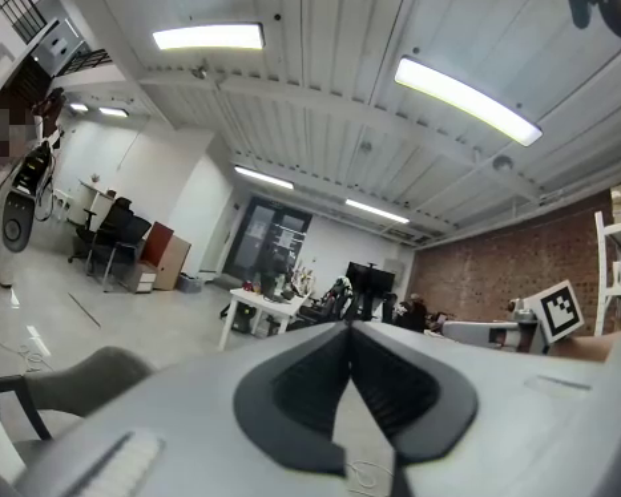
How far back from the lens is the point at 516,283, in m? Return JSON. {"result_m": 1.752}
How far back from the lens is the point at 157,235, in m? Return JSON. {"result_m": 2.836}
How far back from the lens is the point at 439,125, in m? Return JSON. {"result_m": 1.543}
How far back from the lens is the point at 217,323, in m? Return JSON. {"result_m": 2.769}
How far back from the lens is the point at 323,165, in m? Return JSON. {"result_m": 3.232}
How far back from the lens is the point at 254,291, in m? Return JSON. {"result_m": 2.133}
